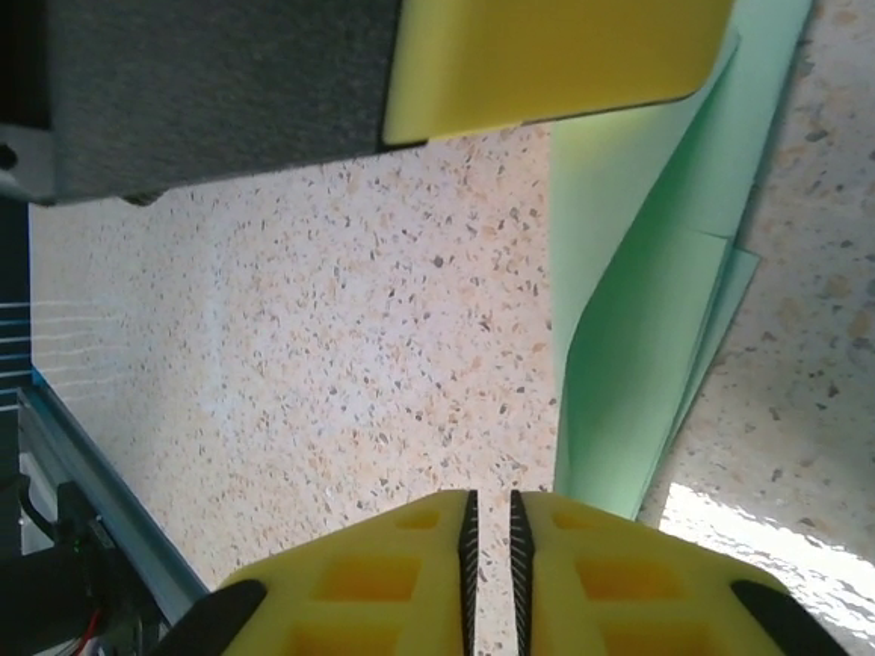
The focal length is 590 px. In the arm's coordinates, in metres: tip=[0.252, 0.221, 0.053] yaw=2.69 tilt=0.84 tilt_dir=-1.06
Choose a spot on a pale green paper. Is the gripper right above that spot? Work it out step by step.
Pale green paper: at (650, 327)
Where the gripper would land: (640, 455)
Gap right in the picture ≈ 0.003 m
Gap up in the picture ≈ 0.028 m
Picture right, in the arm's axes = (cos(yaw), sin(yaw)) = (cos(2.69), sin(2.69)) = (-0.900, 0.436)
Picture up, in the arm's axes = (-sin(yaw), cos(yaw)) = (-0.436, -0.900)
Move = gap right × picture right + gap up × picture up = 0.003 × (-0.900, 0.436) + 0.028 × (-0.436, -0.900) = (-0.015, -0.024) m
New position = tip + move = (0.252, 0.221) + (-0.015, -0.024) = (0.237, 0.197) m
Distance to move = √((-0.015)² + (-0.024)²) = 0.028 m
Lined up (within 0.02 m)? 0.028 ≥ 0.02, so no
